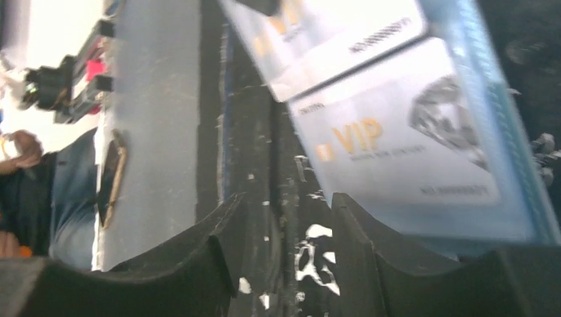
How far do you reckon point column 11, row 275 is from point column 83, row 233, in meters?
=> ~0.951 m
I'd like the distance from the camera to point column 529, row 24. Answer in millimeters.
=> Point column 529, row 24 sits about 139 mm away.
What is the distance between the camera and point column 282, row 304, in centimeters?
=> About 25.8 cm from the camera.
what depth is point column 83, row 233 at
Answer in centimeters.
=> Point column 83, row 233 sits about 85.8 cm away.
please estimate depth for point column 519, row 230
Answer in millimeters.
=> About 103 mm from the camera.
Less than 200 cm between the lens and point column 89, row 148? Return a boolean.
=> True
